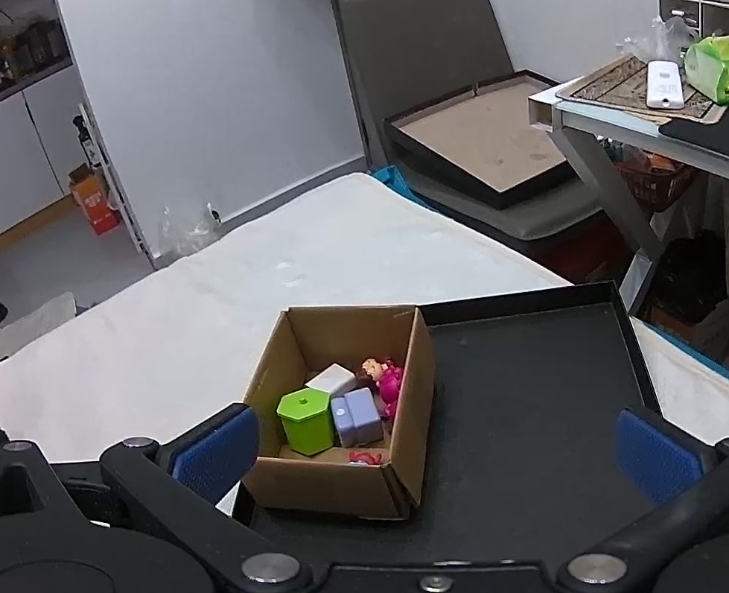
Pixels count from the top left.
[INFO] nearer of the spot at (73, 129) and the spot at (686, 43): spot at (686, 43)
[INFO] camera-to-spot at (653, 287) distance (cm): 92
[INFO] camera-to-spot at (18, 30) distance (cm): 237
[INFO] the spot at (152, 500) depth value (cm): 7
